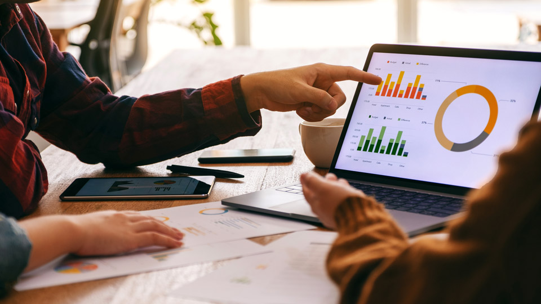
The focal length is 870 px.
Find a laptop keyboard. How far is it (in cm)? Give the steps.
Position in the image: (403, 199)
Opposite edges: (276, 189), (460, 208)
Size in the image = √((460 - 276)² + (208 - 189)²) = 185 px
True size ≈ 21.6 cm
Distance from the camera = focal length · true size / size in the image = 870 · 21.6 / 185 = 101.6 cm
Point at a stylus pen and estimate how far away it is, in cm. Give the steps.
Position in the image: (203, 171)
Opposite edges: (167, 168), (243, 176)
Size in the image = √((243 - 167)² + (176 - 168)²) = 76 px
True size ≈ 10.6 cm
Distance from the camera = focal length · true size / size in the image = 870 · 10.6 / 76 = 121.3 cm
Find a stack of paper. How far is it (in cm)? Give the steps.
Position in the image: (199, 246)
Opposite edges: (14, 287), (312, 226)
Size in the image = √((312 - 14)² + (287 - 226)²) = 304 px
True size ≈ 32.6 cm
Distance from the camera = focal length · true size / size in the image = 870 · 32.6 / 304 = 93.3 cm
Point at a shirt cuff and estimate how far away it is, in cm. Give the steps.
Position in the image: (228, 108)
Opposite edges: (212, 83), (243, 131)
Size in the image = √((243 - 212)² + (131 - 83)²) = 57 px
True size ≈ 7.9 cm
Distance from the camera = focal length · true size / size in the image = 870 · 7.9 / 57 = 120.6 cm
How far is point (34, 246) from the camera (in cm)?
87.4
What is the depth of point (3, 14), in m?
1.158
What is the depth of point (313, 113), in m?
1.198
